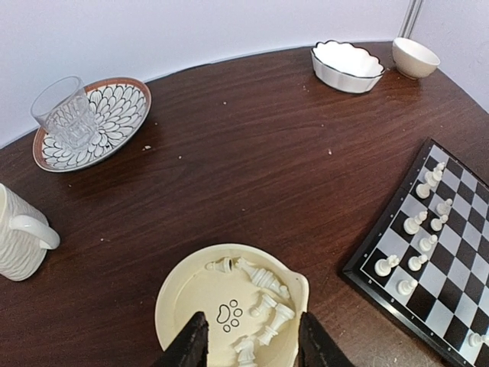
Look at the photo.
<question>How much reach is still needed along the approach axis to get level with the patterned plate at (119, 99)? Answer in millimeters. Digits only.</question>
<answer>345</answer>
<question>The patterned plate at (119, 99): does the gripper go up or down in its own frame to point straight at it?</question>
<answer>up</answer>
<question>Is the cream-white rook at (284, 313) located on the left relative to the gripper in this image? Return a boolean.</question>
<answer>False</answer>
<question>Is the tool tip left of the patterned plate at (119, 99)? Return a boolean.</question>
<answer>False</answer>
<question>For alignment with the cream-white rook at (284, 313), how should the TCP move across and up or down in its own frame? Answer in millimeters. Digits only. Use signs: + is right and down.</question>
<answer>(27, 95)</answer>
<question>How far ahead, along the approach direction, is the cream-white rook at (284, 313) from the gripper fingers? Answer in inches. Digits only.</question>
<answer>3.1</answer>
